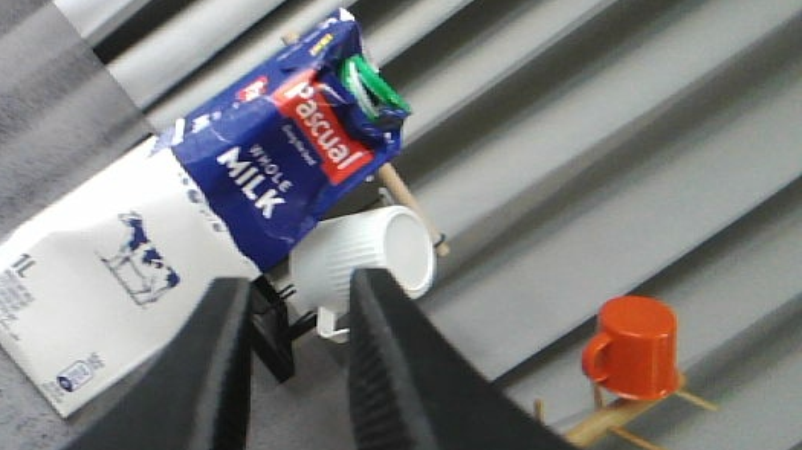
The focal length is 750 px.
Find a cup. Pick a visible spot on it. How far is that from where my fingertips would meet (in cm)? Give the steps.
Where the fingertips would meet: at (310, 350), depth ~ 11.6 cm
Cup: at (630, 357), depth ~ 68.7 cm
Forward = object depth - fingertip depth = 68.7 - 11.6 = 57.1 cm
Right of the fingertips ~ 28.7 cm
Down from the fingertips ~ 16.7 cm
Distance = sqrt(forward**2 + right**2 + down**2) = sqrt(57.1**2 + 28.7**2 + 16.7**2) = 66.1 cm
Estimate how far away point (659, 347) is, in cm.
67.8
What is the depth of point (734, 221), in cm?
84.6
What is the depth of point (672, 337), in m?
0.687
